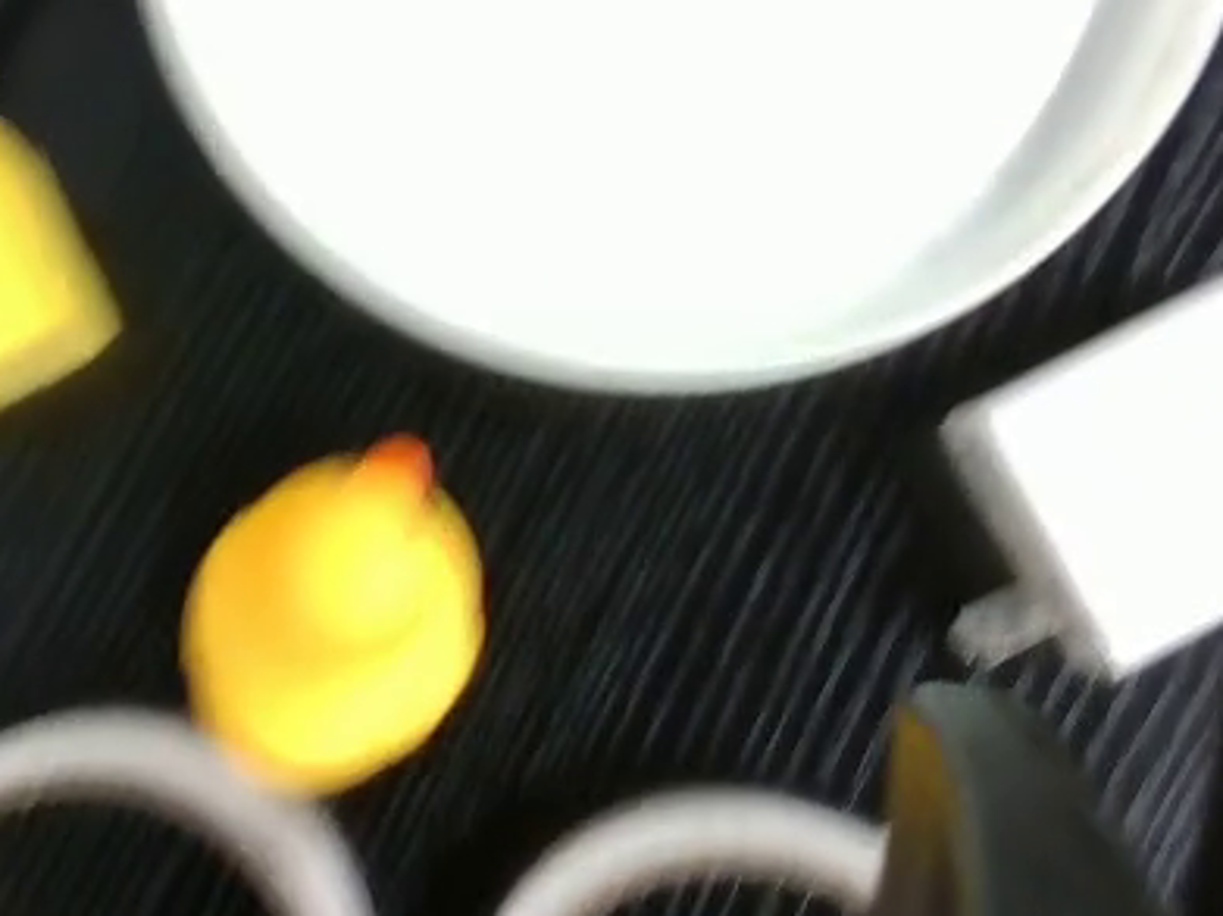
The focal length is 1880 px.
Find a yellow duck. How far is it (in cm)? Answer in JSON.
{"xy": [333, 620], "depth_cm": 30.0}
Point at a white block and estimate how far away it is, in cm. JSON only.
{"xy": [1187, 464], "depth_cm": 30.3}
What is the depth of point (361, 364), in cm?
34.6
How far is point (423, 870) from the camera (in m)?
0.33
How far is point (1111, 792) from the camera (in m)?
0.33
